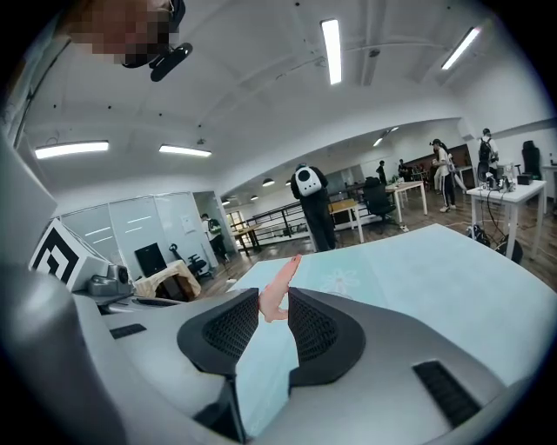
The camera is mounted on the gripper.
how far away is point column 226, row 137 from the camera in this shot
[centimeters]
318.8 centimeters
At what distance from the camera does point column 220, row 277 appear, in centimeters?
257.9 centimeters
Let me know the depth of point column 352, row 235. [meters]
2.406 meters
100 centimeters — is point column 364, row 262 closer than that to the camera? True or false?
true
